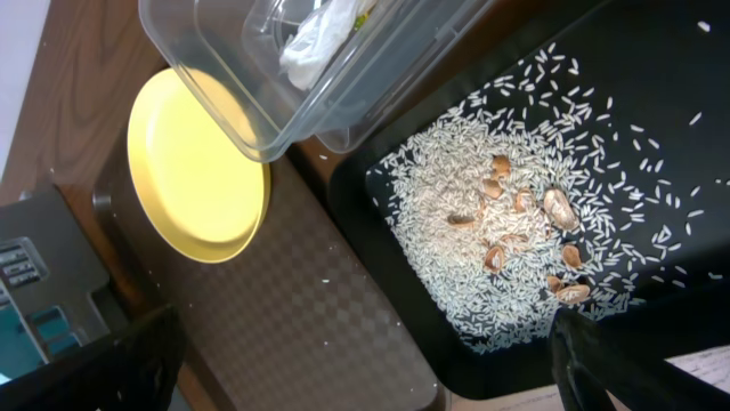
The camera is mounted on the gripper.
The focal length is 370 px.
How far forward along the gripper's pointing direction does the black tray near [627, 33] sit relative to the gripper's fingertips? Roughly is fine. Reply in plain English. 14 cm or so.
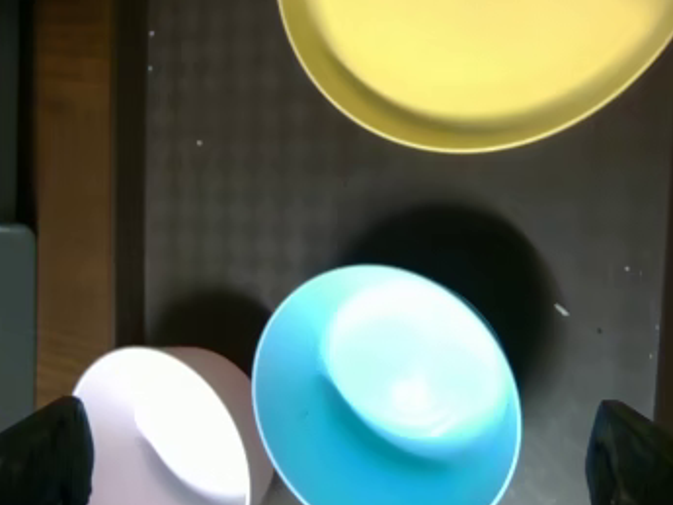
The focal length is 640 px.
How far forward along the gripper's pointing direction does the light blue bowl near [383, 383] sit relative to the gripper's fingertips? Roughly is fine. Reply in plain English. 18 cm or so.
